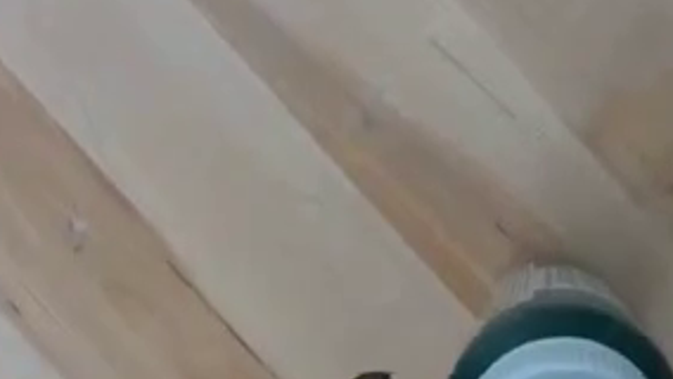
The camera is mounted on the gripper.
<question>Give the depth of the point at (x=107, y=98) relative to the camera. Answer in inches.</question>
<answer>7.9 inches</answer>
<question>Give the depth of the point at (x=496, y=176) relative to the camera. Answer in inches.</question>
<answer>7.1 inches</answer>
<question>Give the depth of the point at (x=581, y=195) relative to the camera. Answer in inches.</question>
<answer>6.9 inches</answer>
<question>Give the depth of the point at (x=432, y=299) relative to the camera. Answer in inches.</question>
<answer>7.2 inches</answer>
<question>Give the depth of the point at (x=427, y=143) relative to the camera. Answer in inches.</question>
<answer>7.2 inches</answer>
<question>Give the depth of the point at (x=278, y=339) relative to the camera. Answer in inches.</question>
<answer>7.5 inches</answer>
